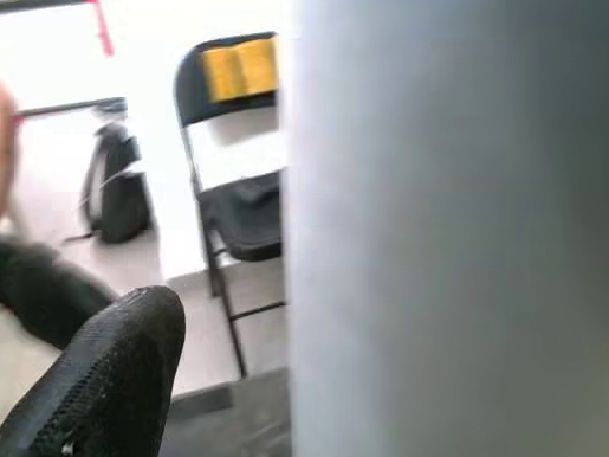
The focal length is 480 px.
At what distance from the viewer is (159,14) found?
929 mm

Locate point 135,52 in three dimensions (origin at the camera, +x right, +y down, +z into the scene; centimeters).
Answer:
(-34.7, -36.0, 97.5)

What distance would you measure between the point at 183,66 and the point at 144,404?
2.760ft

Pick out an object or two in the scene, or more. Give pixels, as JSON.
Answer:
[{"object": "dark bag", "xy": [114, 190]}]

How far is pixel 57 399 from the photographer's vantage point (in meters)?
0.062

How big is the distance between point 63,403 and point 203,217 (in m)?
0.877

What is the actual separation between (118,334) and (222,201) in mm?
851

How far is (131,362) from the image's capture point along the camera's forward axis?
74mm

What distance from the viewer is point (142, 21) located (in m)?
0.941

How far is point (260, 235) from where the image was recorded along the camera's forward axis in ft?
2.815

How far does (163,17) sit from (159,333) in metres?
0.980

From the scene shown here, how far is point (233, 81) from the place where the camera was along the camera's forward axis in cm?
84.6

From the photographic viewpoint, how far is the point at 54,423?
2.35 inches

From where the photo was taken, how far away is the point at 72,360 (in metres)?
0.070

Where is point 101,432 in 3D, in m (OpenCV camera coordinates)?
(-0.028, 0.028, 0.064)
